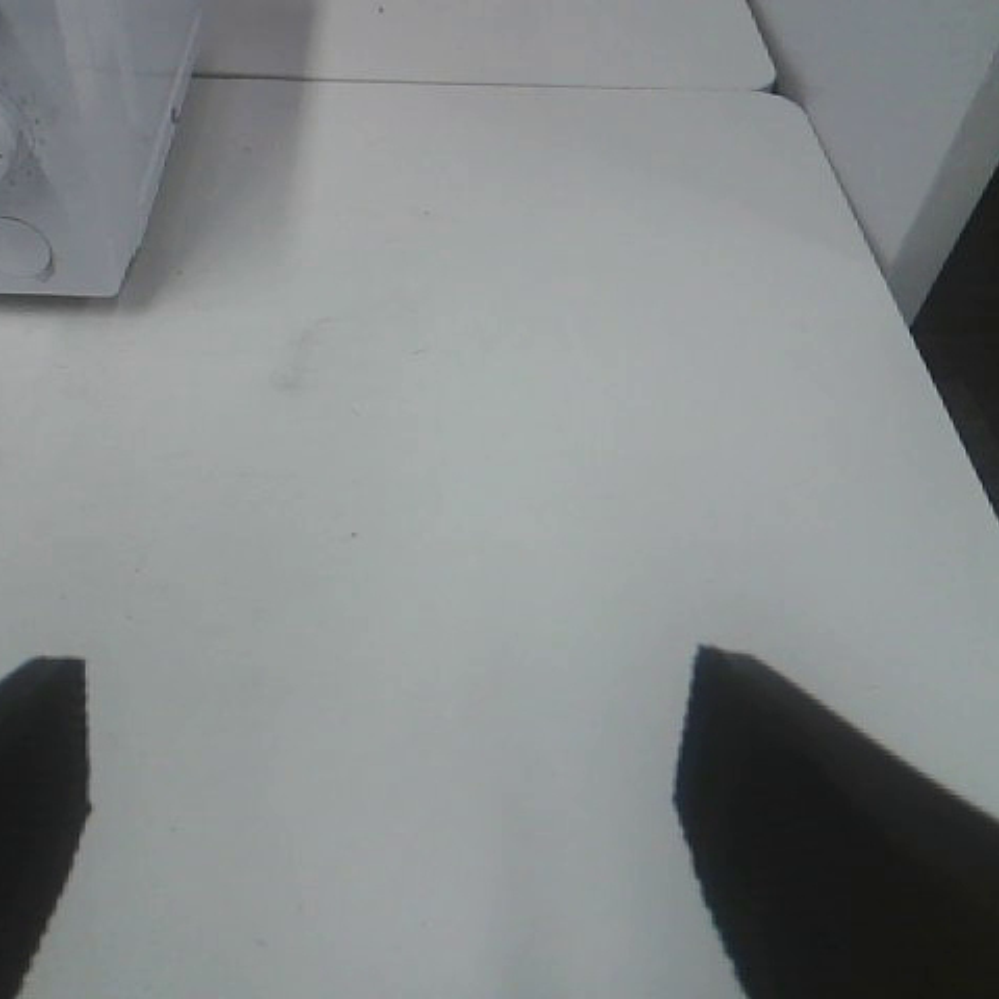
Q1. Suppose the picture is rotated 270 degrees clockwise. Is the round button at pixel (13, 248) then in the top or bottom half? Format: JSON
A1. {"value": "bottom"}

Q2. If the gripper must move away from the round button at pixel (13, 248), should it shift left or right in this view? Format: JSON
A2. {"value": "right"}

